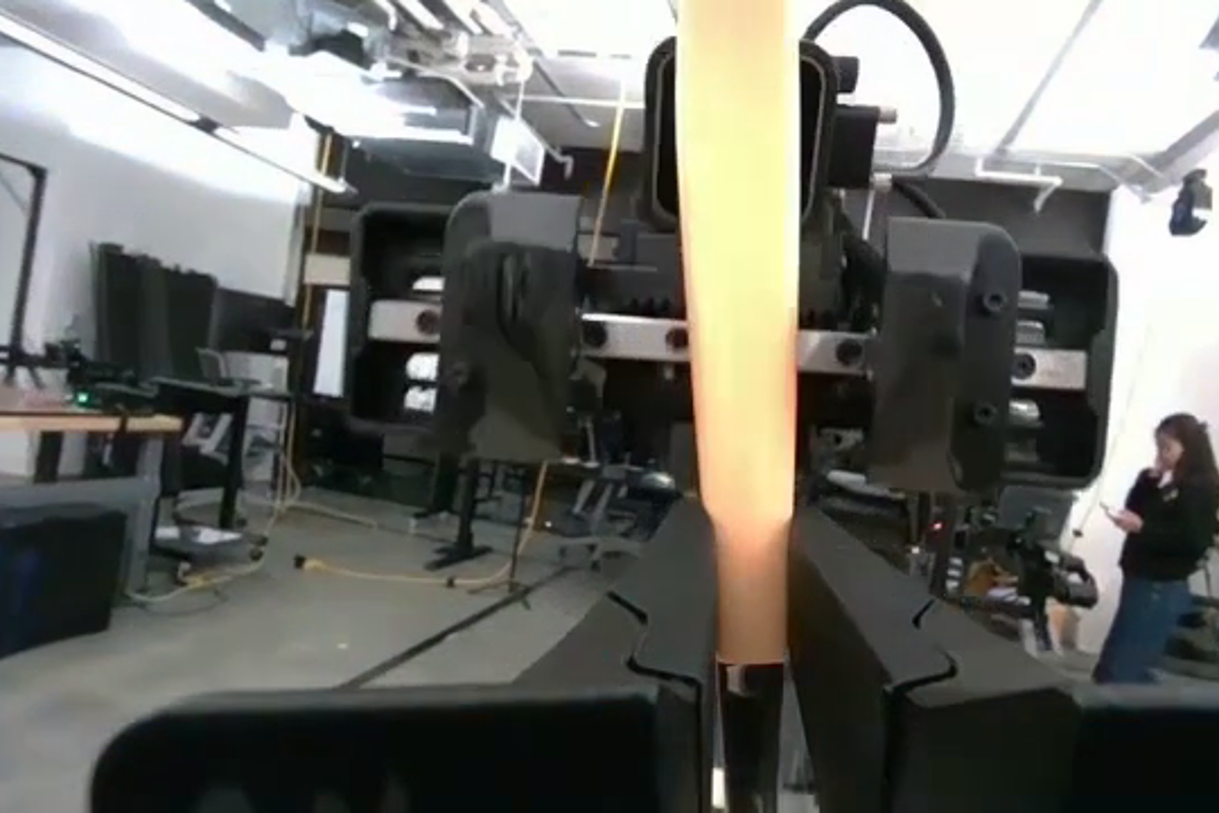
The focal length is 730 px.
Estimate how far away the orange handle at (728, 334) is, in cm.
9.6
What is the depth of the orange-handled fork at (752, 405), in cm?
9.6
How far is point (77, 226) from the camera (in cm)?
384.9
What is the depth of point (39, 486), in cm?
285.5
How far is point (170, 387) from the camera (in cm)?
367.5
